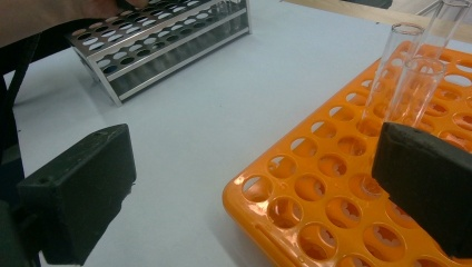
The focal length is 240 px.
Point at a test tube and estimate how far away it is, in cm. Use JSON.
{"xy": [451, 11], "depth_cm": 14.0}
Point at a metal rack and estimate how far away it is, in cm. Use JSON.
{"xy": [210, 22], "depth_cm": 34.9}
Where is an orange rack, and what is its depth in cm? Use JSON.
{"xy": [316, 221], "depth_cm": 13.1}
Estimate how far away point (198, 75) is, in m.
0.338
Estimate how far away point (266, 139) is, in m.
0.241
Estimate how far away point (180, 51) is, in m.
0.341
